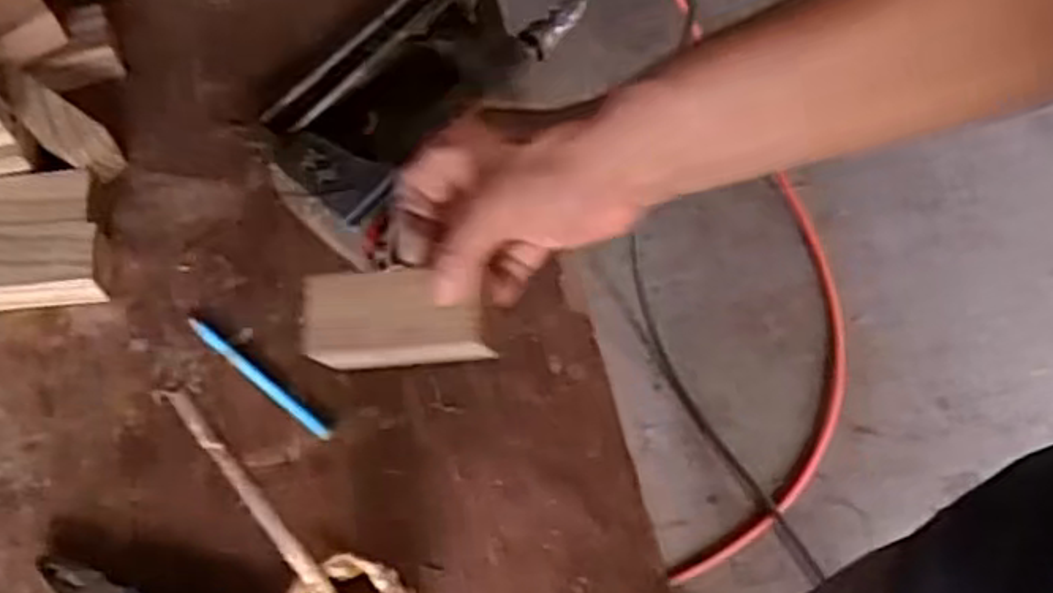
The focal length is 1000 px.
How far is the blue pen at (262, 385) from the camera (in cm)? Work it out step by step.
Edges: (190, 316), (331, 438)
Physical span across the view: about 12.3 cm
Span in pixels = sqrt((331 - 190)^2 + (438 - 316)^2) = 186 px
Distance = focal length * physical span / span in pixels = 1000 * 12.3 / 186 = 66.1 cm
